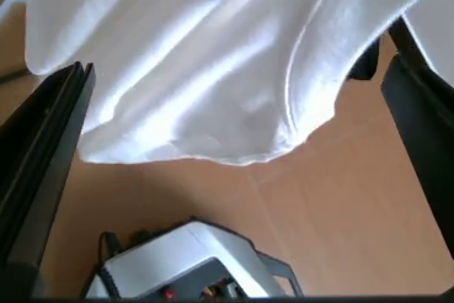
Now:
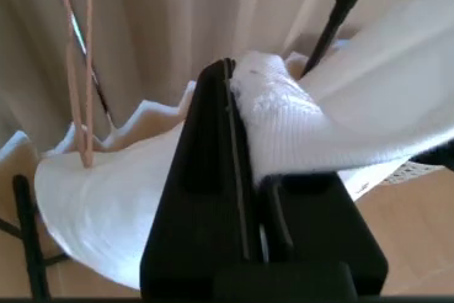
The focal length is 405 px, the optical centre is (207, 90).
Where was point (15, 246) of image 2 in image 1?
out of view
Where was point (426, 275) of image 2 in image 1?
[296, 161]
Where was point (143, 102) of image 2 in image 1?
out of view
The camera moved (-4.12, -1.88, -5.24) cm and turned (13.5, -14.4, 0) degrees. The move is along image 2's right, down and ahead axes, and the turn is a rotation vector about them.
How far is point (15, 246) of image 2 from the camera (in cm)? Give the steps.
Same point in image 1: out of view, so can't triangulate
Estimated depth ≈ 121.3 cm
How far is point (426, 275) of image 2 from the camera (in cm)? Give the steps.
Same point in image 1: (296, 161)
Lens distortion: small
With the camera's turn undone = (296, 161) rotated by (-13.5, 14.4, 0) degrees = (424, 279)
Disparity in y = 279 - 275 = 4 px, too small to triangulate
Estimated depth ≈ 123.3 cm
